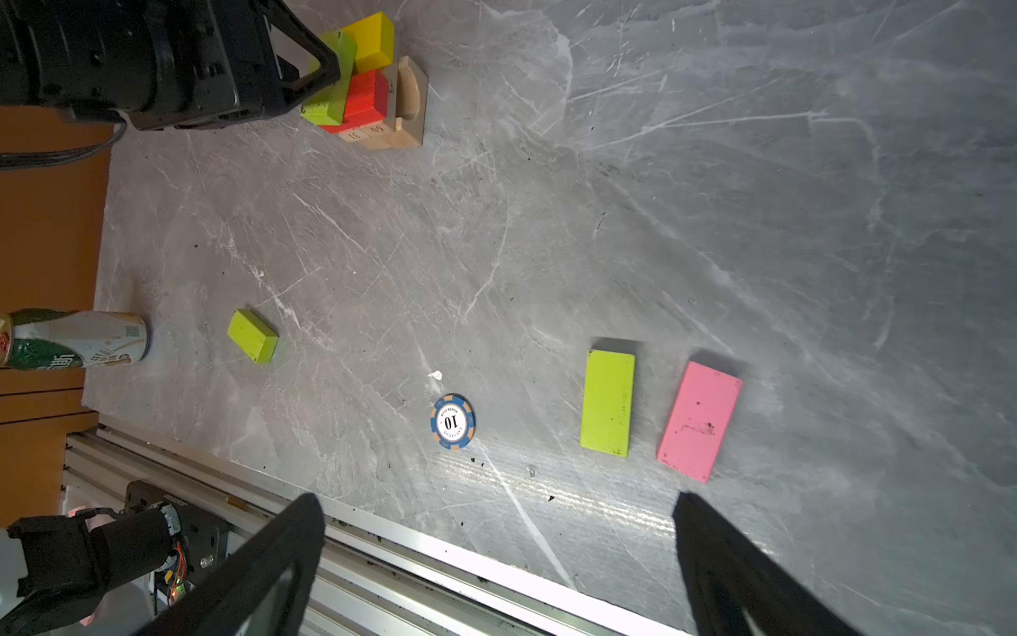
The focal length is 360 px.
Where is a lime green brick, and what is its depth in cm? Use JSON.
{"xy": [323, 109], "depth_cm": 26.8}
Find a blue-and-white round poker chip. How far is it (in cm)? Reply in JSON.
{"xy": [453, 422], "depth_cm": 28.5}
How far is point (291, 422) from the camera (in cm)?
36.3
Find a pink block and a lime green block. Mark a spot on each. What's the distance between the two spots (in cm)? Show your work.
Pink block: pixel (707, 391), depth ≈ 20.7 cm
Lime green block: pixel (609, 367), depth ≈ 23.0 cm
Offset across the image ≈ 5.1 cm
Depth offset = 23.0 − 20.7 = 2.3 cm
Total distance = √(offset across the image² + depth offset²) = √(5.1² + 2.3²) = 5.6 cm
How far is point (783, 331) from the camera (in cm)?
20.7
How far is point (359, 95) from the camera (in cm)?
27.1
